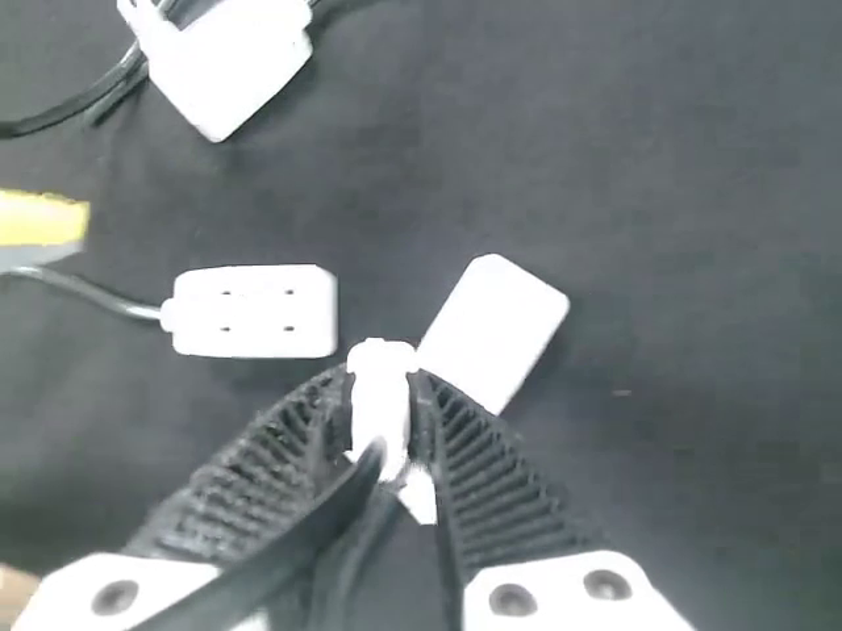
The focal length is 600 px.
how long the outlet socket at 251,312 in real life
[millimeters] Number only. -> 59
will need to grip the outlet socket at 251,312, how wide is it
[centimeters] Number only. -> 3
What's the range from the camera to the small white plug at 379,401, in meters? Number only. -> 0.12
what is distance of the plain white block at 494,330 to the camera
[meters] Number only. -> 0.18
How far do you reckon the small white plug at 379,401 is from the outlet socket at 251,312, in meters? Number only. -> 0.09
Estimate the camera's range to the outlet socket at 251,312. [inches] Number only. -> 8
